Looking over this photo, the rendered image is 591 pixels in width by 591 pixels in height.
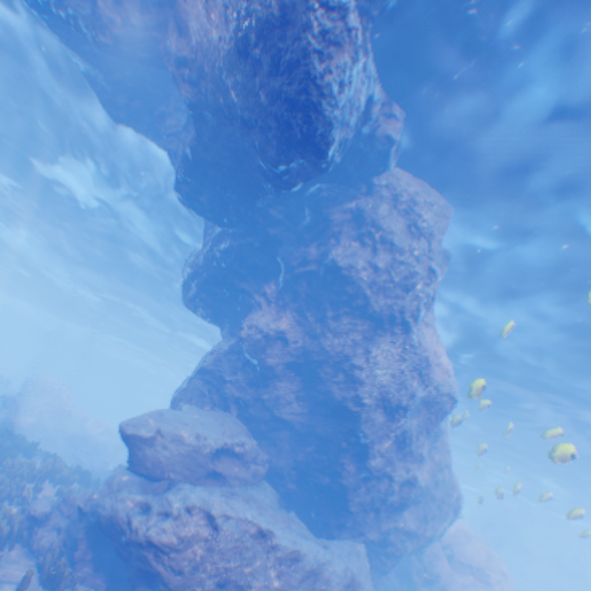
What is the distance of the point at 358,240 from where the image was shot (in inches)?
520

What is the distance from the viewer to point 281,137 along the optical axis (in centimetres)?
958

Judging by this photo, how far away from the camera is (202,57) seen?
965 cm

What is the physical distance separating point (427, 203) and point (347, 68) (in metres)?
5.69

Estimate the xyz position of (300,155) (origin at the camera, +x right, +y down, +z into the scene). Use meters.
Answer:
(0.01, -2.41, 9.78)

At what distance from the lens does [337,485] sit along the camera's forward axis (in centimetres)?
1330

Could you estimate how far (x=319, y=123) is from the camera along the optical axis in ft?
29.4

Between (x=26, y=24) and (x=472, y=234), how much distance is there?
44.4 ft

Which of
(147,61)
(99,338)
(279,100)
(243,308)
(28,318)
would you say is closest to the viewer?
(279,100)

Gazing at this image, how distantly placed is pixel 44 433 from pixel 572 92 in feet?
92.1

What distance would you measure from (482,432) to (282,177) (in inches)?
1029

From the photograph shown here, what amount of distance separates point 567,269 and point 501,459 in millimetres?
24075

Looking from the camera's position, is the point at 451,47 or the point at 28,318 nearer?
the point at 451,47

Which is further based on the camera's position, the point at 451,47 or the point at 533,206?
the point at 533,206

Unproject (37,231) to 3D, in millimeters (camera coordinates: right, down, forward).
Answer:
(-15474, -3758, 30095)

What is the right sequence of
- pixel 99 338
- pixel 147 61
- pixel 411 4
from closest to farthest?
pixel 411 4 < pixel 147 61 < pixel 99 338

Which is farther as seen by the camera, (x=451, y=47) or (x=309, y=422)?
(x=309, y=422)

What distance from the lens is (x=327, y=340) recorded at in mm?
13358

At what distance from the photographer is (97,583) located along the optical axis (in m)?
10.9

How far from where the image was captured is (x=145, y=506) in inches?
407

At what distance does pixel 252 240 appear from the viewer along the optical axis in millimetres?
14089

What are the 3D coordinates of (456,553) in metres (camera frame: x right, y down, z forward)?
(6.84, 11.10, 21.58)

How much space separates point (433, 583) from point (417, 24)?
18.4 metres
